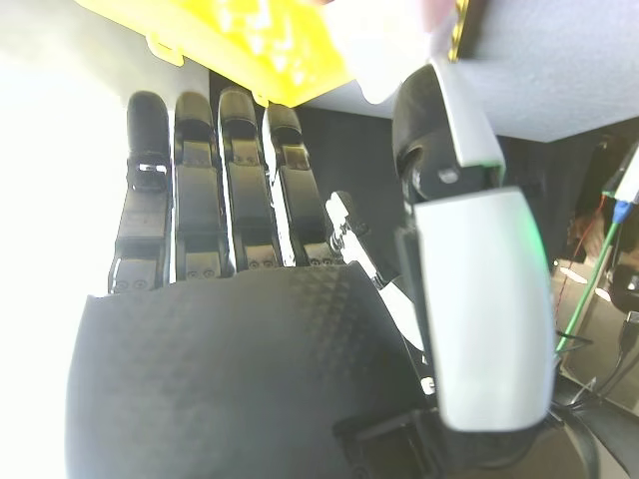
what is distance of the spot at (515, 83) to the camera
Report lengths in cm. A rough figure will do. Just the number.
34
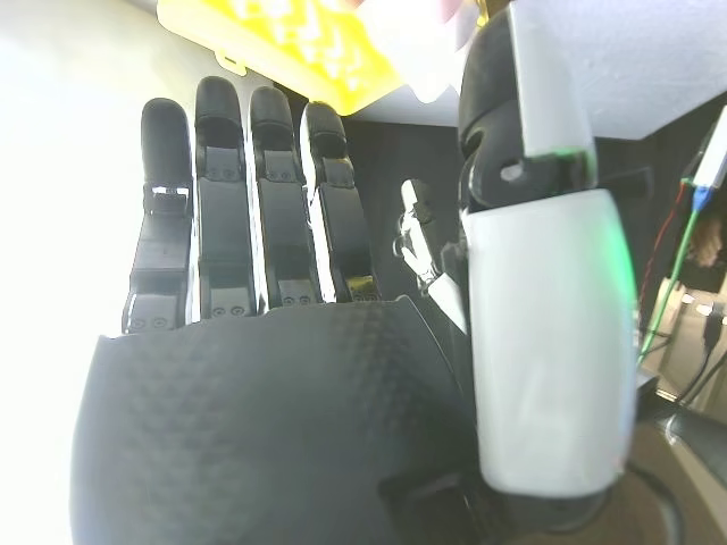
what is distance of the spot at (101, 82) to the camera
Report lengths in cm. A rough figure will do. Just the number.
34
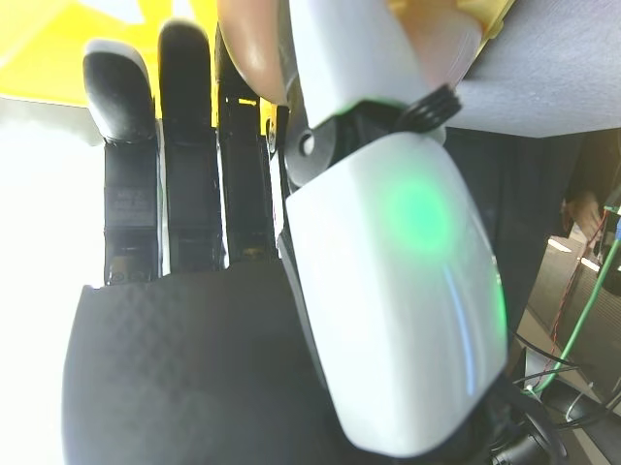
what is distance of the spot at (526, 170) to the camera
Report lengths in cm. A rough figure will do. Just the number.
73
